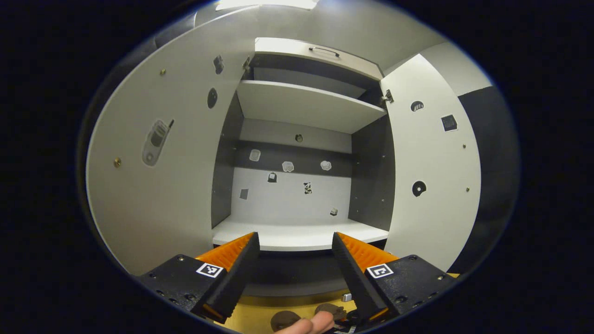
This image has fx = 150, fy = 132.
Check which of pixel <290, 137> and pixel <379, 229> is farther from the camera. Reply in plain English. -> Comparing pixel <379, 229> and pixel <290, 137>, the more distant object is pixel <290, 137>.
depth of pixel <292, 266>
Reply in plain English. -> The range from the camera to pixel <292, 266> is 42.3 centimeters.
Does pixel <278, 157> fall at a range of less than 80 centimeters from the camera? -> yep
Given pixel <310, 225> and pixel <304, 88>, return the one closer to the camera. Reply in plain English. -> Looking at pixel <310, 225> and pixel <304, 88>, what sits nearer the lens is pixel <304, 88>.
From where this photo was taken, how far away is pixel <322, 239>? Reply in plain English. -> The camera is separated from pixel <322, 239> by 34.2 centimeters.
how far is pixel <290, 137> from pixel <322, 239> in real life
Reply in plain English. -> A straight line from pixel <322, 239> to pixel <290, 137> would be 44.3 centimeters long.
